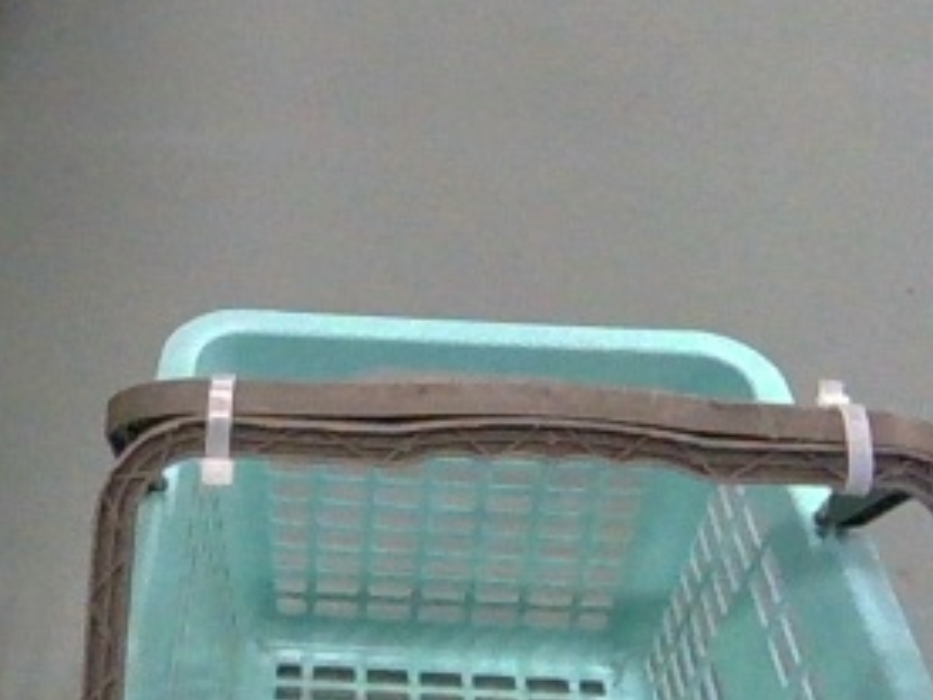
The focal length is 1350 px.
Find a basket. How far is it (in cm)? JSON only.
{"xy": [493, 698], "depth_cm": 68.5}
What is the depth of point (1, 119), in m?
1.239
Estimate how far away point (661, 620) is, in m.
0.667
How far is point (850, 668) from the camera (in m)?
0.460
